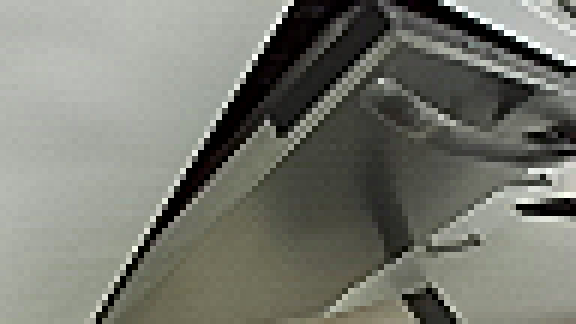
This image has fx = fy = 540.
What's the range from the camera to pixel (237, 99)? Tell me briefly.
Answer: In camera coordinates, pixel (237, 99) has a depth of 52.1cm.
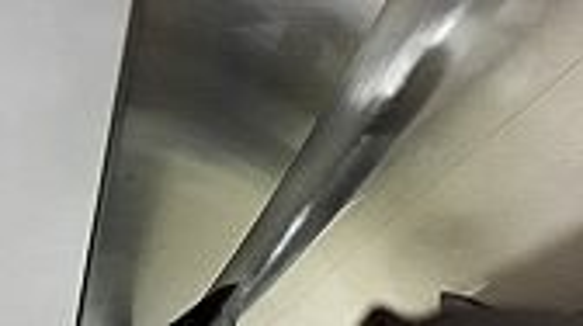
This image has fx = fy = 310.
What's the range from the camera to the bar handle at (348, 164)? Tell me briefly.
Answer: In camera coordinates, the bar handle at (348, 164) has a depth of 19.0cm.
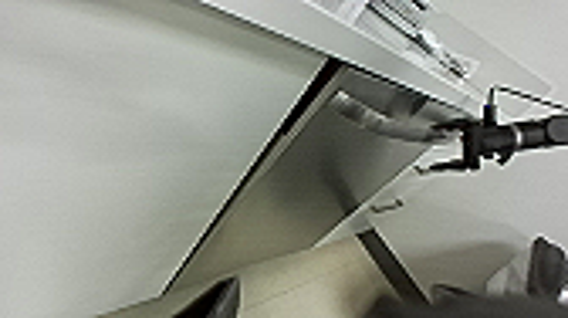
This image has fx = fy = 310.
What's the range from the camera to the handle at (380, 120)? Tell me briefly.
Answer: In camera coordinates, the handle at (380, 120) has a depth of 49.8cm.
